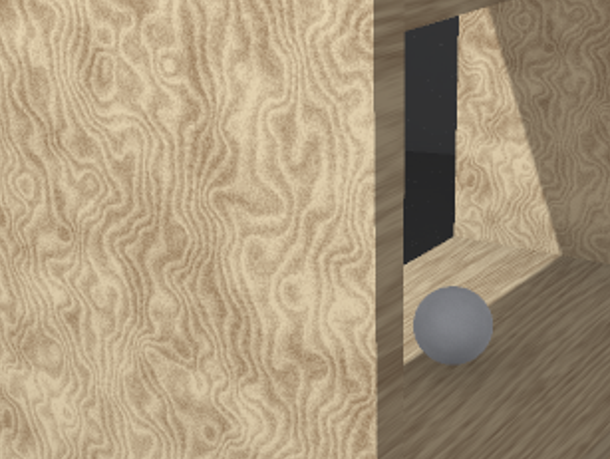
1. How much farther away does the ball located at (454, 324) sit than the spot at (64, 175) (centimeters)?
16.3 cm
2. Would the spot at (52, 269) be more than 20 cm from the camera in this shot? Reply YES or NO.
YES
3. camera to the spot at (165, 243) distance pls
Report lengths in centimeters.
34.2 cm
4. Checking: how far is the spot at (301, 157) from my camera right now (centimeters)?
30.2 cm
